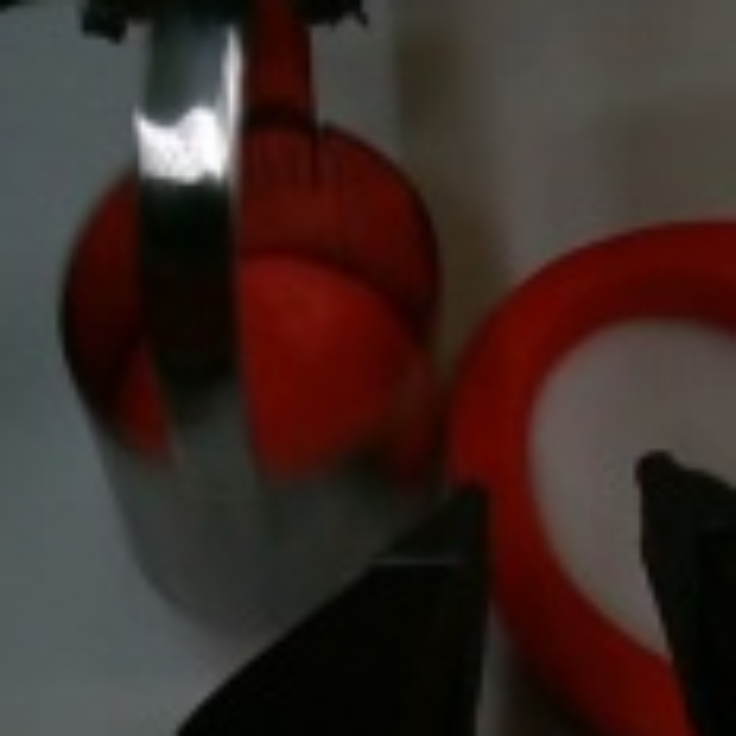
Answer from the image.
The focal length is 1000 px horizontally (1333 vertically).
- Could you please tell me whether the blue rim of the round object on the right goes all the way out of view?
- The rim is red, not blue, and it does run out of view.
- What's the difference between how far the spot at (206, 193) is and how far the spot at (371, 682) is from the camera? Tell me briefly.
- 2.6 centimetres farther.
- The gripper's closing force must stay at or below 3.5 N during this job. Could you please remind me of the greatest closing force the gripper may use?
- The gripper may use a closing force of at most 3.5 N.
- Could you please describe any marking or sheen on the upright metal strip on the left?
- The smooth metal strip has a bright white glare near its upper part, with darker reflections below.
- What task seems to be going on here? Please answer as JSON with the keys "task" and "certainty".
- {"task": "reaching towards or grasping the round rimmed object with the gripper", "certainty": "low"}
